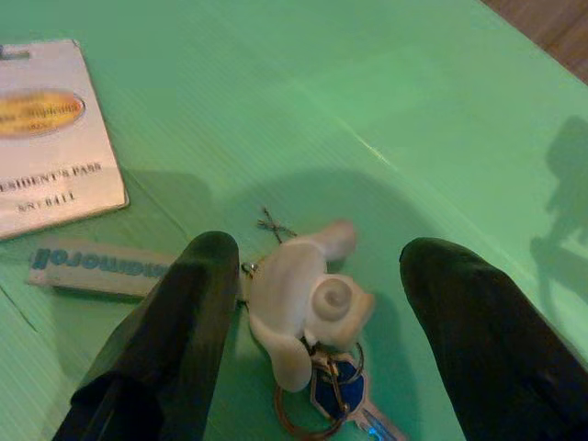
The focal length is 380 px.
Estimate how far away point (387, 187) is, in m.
0.160
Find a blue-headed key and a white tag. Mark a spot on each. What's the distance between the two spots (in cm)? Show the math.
Blue-headed key: at (370, 420), depth ≈ 11.9 cm
White tag: at (62, 262), depth ≈ 11.2 cm
Offset in the image plane ≈ 10.7 cm
Depth offset = 11.9 - 11.2 = 0.7 cm
Straight-line distance = sqrt(offset in the image plane^2 + depth offset^2) = sqrt(10.7^2 + 0.7^2) = 10.7 cm
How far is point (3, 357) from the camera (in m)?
0.105
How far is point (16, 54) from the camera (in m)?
0.143
